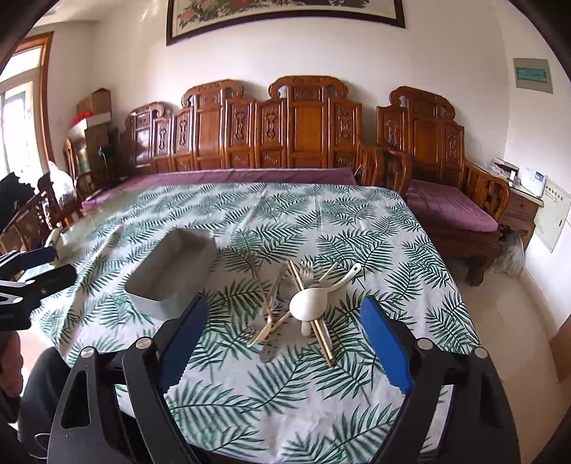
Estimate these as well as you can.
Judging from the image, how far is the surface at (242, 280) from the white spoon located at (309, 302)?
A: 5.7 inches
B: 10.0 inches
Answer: A
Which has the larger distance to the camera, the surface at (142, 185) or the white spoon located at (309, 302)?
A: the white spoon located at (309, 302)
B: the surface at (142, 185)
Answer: B
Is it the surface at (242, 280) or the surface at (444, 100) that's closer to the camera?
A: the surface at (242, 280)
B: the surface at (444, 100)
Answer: A
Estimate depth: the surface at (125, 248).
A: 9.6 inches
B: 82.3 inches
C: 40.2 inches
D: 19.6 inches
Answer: D
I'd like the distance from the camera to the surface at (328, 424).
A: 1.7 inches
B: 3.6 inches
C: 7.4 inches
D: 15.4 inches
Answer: C
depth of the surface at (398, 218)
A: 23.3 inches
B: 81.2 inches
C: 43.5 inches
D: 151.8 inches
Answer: A
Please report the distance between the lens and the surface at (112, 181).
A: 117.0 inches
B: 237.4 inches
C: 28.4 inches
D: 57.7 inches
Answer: D
